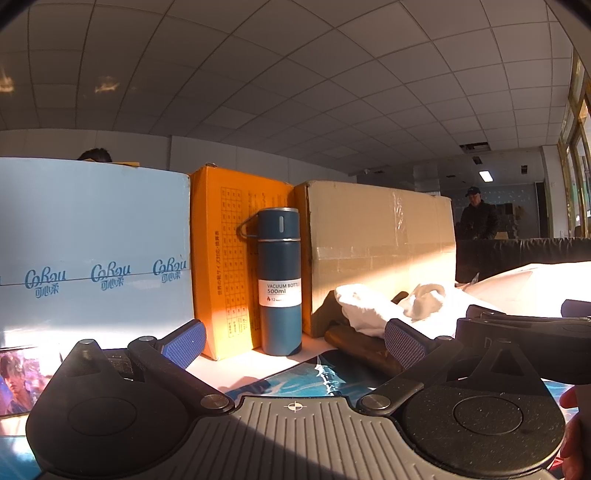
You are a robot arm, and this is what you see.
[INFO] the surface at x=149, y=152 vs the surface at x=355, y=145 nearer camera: the surface at x=149, y=152
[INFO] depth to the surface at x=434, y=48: 1.77 m
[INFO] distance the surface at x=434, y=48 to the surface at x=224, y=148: 3.56 m
